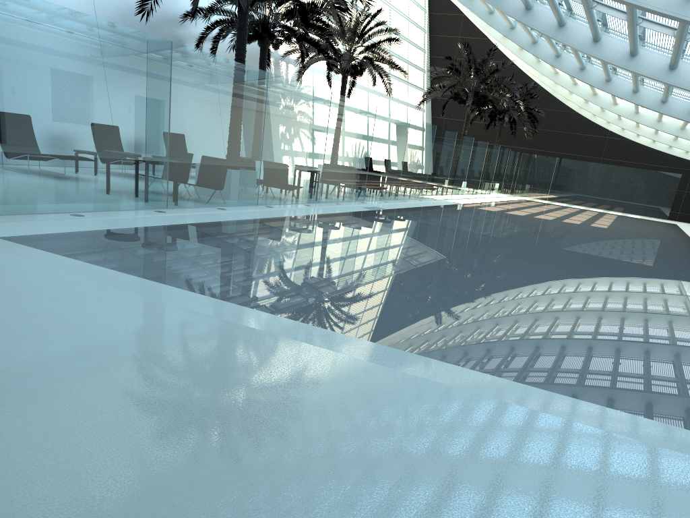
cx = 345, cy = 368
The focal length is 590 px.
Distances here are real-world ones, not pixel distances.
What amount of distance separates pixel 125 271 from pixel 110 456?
384 cm

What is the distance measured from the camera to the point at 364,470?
285 centimetres

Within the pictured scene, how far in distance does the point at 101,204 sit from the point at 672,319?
8359 mm

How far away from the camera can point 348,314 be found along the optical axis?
5.64 metres

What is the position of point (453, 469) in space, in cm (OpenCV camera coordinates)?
(55, 51, 298)

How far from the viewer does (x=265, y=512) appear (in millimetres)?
2418

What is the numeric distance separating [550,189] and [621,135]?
4.99 meters

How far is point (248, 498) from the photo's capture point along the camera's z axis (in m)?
2.49

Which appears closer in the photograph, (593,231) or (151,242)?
(151,242)

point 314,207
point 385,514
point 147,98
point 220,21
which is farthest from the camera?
point 220,21

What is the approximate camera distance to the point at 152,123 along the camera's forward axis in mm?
9566

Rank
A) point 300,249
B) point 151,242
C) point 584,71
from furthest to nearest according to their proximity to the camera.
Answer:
1. point 584,71
2. point 300,249
3. point 151,242

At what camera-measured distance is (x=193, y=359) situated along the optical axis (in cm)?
389

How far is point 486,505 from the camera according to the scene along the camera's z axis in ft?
8.87

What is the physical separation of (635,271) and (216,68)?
28.8 feet

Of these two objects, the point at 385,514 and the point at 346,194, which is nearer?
the point at 385,514

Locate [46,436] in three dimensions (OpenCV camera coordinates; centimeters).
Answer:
(-139, 32, 274)

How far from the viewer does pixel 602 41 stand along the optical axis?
566 inches

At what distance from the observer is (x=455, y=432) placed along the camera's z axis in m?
3.40

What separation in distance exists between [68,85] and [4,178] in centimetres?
161

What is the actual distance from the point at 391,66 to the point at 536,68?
731 cm

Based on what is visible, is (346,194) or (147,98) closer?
(147,98)

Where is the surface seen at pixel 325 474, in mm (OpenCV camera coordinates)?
(-90, 499, 2765)
